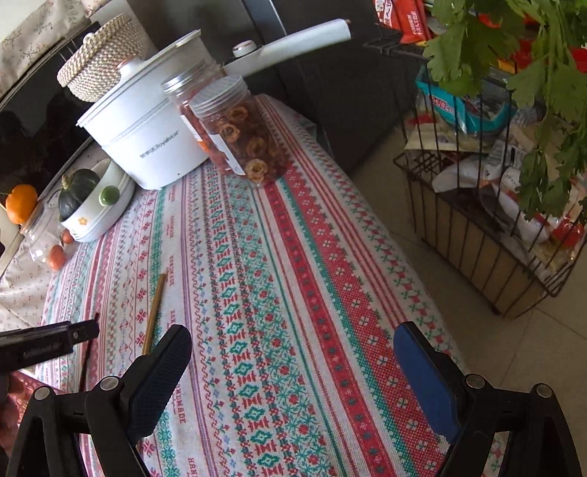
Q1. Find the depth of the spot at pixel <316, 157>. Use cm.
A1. 30cm.

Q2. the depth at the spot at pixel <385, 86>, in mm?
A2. 626mm.

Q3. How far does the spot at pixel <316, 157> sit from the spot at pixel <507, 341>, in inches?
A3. 17in.

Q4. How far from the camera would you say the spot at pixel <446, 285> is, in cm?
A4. 44cm.

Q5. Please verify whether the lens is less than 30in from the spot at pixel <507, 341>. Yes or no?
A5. Yes.

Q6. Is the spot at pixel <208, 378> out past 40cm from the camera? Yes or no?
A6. No.

